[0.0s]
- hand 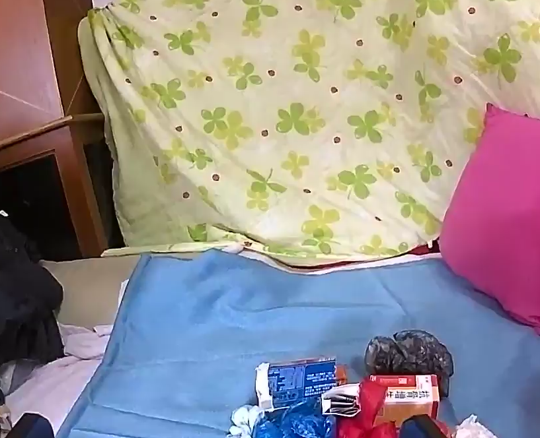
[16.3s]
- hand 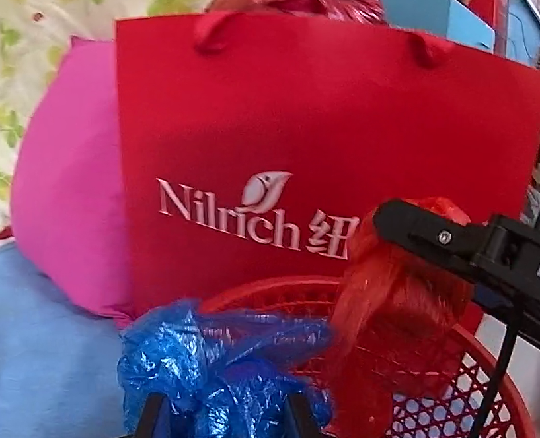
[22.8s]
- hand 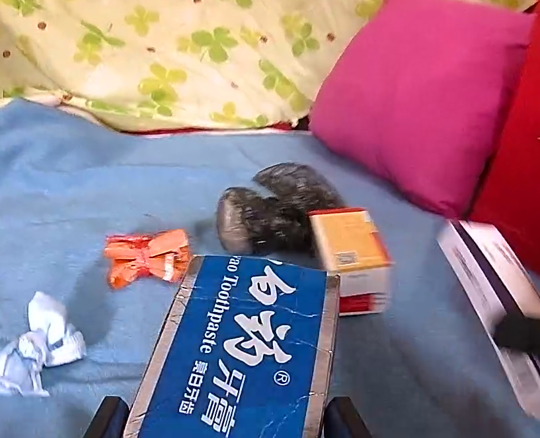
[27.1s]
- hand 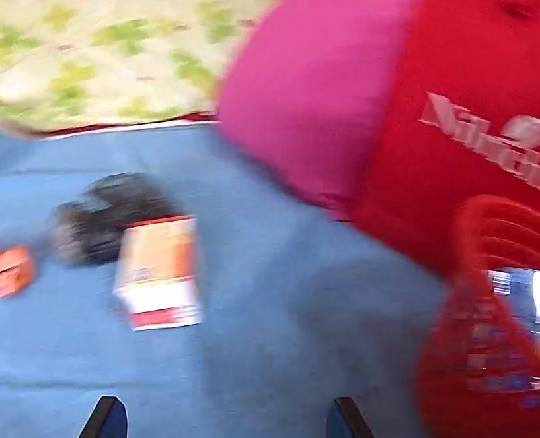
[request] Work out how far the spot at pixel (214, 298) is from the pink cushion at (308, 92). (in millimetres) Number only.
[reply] 293
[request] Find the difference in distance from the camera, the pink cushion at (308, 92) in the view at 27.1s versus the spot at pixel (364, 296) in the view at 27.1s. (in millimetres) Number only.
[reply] 109
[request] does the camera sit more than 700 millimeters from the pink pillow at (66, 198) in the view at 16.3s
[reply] No
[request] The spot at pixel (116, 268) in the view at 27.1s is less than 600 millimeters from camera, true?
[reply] Yes
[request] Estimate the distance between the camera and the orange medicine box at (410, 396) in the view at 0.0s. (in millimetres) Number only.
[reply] 396
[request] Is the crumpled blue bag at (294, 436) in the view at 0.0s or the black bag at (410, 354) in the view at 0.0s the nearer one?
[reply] crumpled blue bag
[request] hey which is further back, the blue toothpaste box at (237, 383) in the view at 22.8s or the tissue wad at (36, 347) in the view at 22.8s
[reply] tissue wad
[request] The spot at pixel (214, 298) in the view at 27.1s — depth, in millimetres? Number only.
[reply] 331
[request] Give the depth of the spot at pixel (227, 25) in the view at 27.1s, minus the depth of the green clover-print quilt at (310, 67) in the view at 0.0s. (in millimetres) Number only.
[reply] -253
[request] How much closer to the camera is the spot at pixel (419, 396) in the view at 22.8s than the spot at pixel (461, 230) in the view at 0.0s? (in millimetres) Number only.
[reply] 502
